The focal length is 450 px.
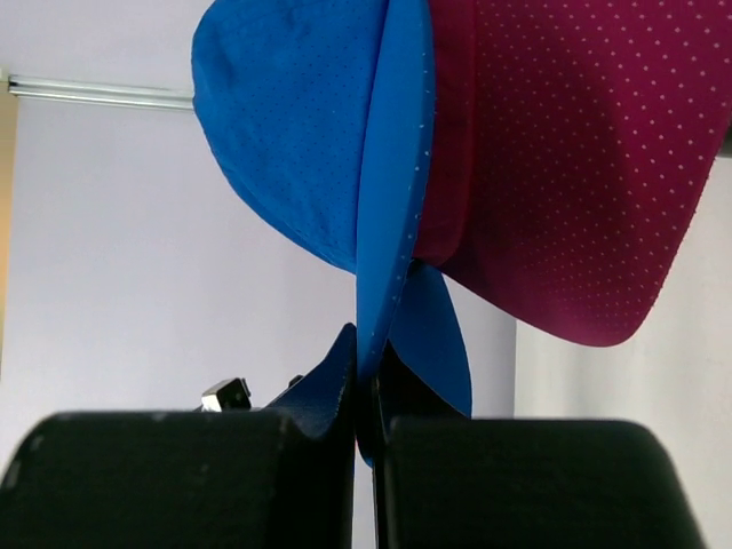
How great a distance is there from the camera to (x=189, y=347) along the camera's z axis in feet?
2.660

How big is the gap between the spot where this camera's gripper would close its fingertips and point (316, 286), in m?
0.715

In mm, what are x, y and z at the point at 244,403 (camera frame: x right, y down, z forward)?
(-139, 137, 489)

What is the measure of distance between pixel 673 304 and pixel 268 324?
2.079ft

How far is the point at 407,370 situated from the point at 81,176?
0.887 meters

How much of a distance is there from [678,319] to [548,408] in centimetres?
30.9

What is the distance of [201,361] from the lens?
0.814 metres

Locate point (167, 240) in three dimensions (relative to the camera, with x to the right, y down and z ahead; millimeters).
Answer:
(-370, -67, 810)

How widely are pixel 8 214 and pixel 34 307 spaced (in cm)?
16.6

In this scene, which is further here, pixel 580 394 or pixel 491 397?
pixel 491 397

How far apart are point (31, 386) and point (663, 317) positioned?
3.183ft

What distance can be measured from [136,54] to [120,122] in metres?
0.164

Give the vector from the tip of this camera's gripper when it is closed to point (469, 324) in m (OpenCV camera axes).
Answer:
(0.201, 0.078, 0.759)

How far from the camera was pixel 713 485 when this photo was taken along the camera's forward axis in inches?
17.23

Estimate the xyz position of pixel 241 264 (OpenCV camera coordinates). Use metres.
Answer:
(-0.240, -0.024, 0.833)

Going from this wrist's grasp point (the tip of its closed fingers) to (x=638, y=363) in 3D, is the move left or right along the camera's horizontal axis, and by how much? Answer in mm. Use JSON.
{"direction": "right", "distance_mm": 329}

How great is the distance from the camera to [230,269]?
828 mm

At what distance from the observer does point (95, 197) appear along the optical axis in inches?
31.15

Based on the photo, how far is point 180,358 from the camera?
31.78 inches

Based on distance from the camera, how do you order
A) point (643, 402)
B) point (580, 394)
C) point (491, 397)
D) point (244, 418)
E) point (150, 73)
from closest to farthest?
point (244, 418), point (643, 402), point (580, 394), point (150, 73), point (491, 397)

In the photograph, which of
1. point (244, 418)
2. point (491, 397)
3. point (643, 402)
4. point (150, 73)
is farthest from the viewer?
point (491, 397)

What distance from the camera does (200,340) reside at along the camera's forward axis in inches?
32.08

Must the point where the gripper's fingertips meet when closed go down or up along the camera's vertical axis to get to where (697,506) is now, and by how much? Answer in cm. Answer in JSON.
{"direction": "down", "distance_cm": 21.8}

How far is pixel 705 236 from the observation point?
1.499 feet

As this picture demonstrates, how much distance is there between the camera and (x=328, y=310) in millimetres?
859

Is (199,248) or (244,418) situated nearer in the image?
(244,418)
